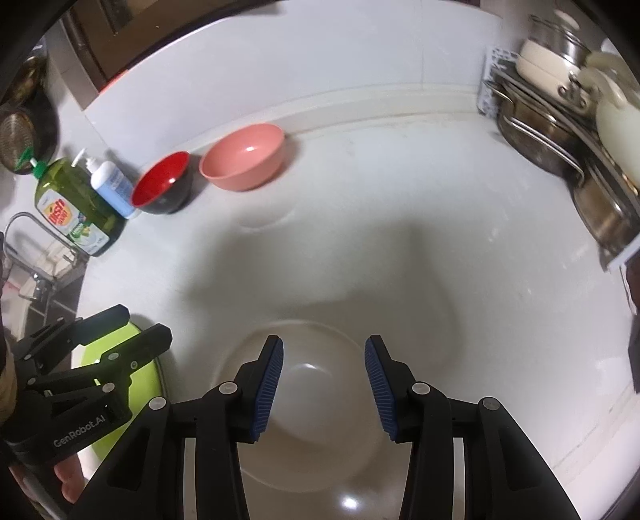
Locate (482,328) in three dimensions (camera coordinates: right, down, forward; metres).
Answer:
(0.151, 0.051, 0.196)

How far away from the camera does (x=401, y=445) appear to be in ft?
0.54

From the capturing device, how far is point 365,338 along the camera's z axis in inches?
8.37

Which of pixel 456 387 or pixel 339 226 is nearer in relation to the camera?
pixel 456 387

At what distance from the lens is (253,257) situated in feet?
0.89

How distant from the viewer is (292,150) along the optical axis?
1.159 feet

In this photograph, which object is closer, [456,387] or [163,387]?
[456,387]

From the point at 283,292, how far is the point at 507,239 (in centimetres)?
26.4

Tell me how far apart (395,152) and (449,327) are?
255 mm

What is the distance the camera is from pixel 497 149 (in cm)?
30.1

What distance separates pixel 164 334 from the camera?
127 millimetres

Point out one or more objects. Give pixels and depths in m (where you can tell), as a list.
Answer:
- white bowl [316,400]: 0.194 m
- pink bowl [244,156]: 0.338 m
- blue pump bottle [112,184]
- tap [24,224]
- lime green plate [138,380]: 0.206 m
- green dish soap bottle [70,204]

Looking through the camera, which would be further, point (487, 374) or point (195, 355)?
point (195, 355)

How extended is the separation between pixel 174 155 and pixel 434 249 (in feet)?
1.35

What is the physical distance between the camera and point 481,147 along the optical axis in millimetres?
307

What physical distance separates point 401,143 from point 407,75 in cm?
14.7

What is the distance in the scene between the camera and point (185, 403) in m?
0.07

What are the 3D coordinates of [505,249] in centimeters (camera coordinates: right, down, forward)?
(20.7, -3.0, 22.5)
